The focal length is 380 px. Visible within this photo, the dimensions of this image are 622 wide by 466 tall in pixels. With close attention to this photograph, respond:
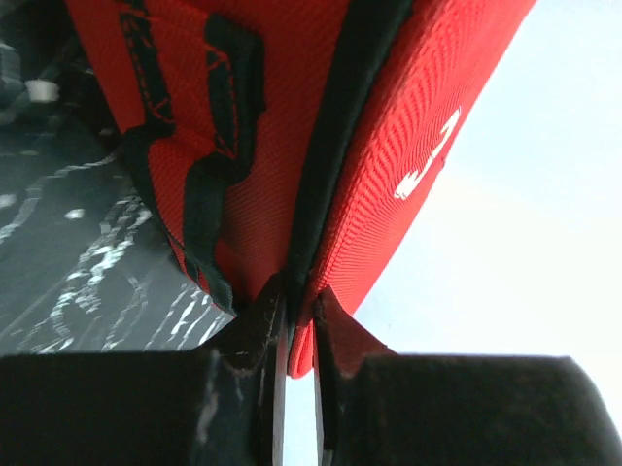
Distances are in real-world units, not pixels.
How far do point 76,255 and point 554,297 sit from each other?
0.751 m

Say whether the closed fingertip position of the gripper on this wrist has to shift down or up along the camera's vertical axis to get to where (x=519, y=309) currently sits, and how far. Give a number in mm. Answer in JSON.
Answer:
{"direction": "down", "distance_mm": 112}

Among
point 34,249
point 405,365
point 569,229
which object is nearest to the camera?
point 405,365

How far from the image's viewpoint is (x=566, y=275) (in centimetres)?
67.3

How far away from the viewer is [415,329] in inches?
27.20

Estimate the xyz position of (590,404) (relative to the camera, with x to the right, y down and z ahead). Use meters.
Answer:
(0.024, 0.014, 0.032)

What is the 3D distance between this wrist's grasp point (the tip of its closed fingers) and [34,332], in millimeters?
112

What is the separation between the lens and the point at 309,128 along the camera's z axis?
0.084 meters

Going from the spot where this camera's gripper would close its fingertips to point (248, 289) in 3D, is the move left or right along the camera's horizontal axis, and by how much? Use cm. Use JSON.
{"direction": "left", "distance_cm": 2.1}

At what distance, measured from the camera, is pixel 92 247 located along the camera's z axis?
0.518 feet

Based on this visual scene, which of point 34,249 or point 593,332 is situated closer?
point 34,249

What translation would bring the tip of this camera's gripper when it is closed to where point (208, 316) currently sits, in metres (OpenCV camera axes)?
(-0.079, 0.050, 0.172)

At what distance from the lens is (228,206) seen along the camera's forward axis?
0.119 m

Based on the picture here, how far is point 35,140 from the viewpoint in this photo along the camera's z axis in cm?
11.2

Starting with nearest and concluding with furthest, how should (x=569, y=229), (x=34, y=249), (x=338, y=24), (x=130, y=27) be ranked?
(x=338, y=24), (x=130, y=27), (x=34, y=249), (x=569, y=229)

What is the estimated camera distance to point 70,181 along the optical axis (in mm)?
130

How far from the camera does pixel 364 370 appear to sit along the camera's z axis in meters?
0.033

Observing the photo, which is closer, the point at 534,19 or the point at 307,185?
the point at 307,185

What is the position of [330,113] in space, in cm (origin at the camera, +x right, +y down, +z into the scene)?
(0.6, -2.5, 7.9)

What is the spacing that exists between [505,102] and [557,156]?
0.110 meters

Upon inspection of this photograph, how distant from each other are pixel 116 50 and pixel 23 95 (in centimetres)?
3.0

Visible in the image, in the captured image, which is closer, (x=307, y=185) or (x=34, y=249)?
(x=307, y=185)

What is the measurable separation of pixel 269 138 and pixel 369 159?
25mm

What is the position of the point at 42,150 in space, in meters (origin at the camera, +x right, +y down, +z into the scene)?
(-0.081, -0.026, 0.116)

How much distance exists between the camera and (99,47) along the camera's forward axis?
0.331ft

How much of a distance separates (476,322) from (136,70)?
2.324 ft

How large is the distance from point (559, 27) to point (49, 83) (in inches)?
15.52
